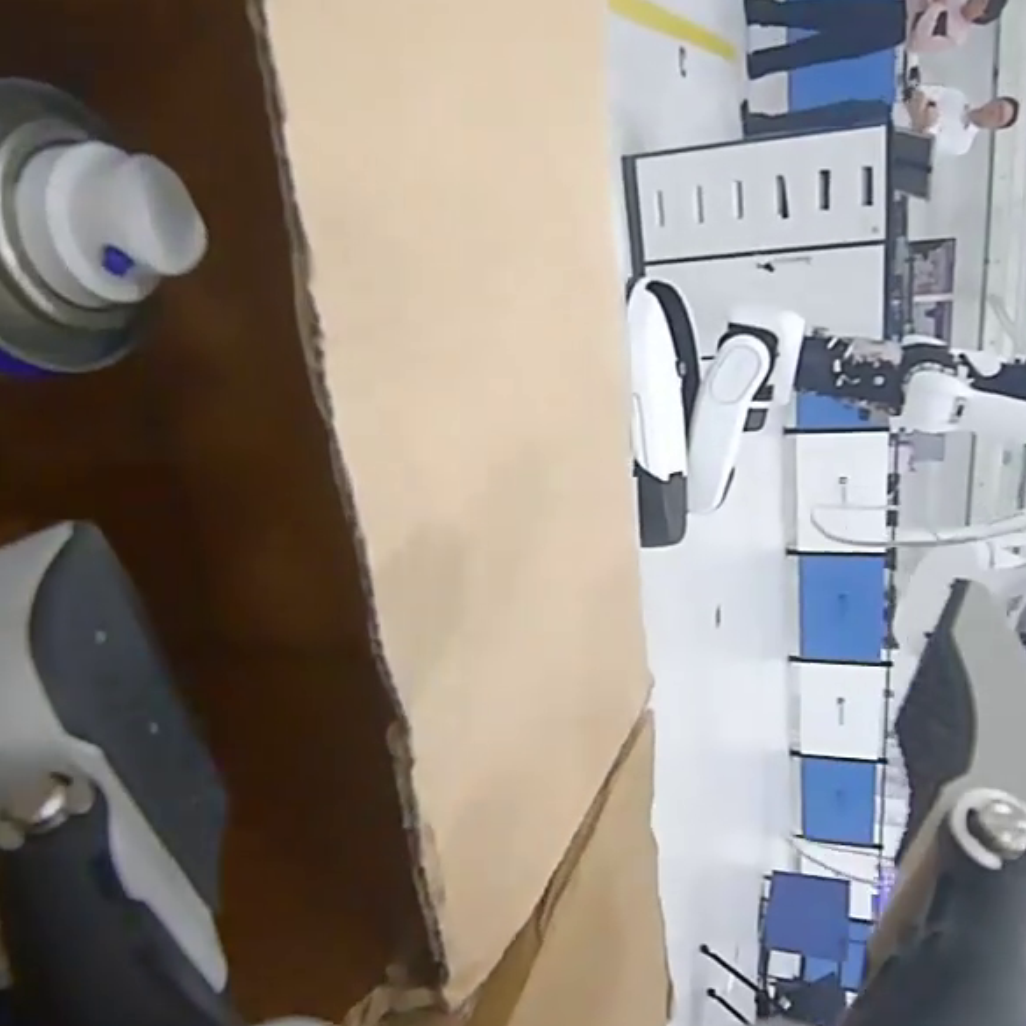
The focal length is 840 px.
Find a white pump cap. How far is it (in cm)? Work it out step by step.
Position in the image: (106, 221)
Opposite edges: (29, 262), (176, 175)
Span in pixels = √((176 − 29)² + (262 − 175)²) = 171 px
Physical span ≈ 2.5 cm
Depth = focal length × physical span ÷ span in pixels = 840 × 2.5 ÷ 171 = 12.3 cm
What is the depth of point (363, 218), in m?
0.113
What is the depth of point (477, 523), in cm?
14.9
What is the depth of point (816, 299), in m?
2.794
